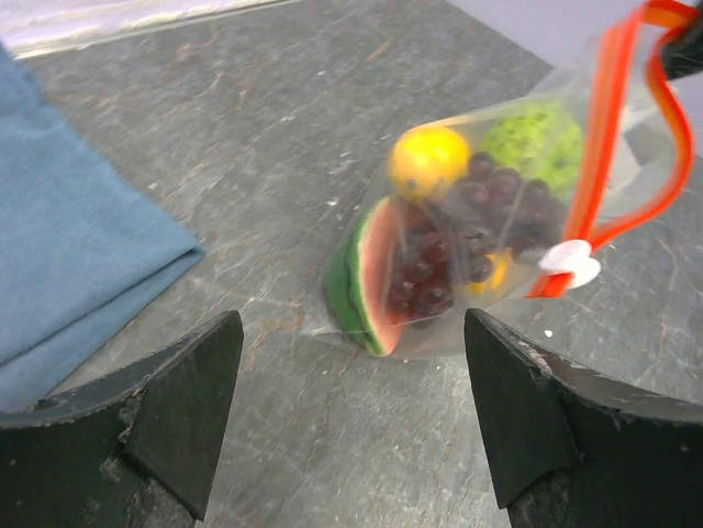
What depth would a depth sensor at the camera report for the point at x=642, y=377 in cm? Leave out the unit. -> 36.0
What's the range from the camera to the point at x=456, y=78 in cm? Leave out the unit. -> 59.5
How far does the point at x=149, y=425 sit from the point at x=215, y=349 in cm? Leave out the unit. -> 3.8
What depth would a depth sensor at the camera report for the point at x=219, y=326 in cm? Leave out the unit. -> 12.7
Tell me the distance from the camera to the point at x=215, y=349. In cm, please. Leave out the unit. -> 12.0
So how far away from us is the point at x=465, y=440 in this picture in cm? Leave out the unit. -> 29.7
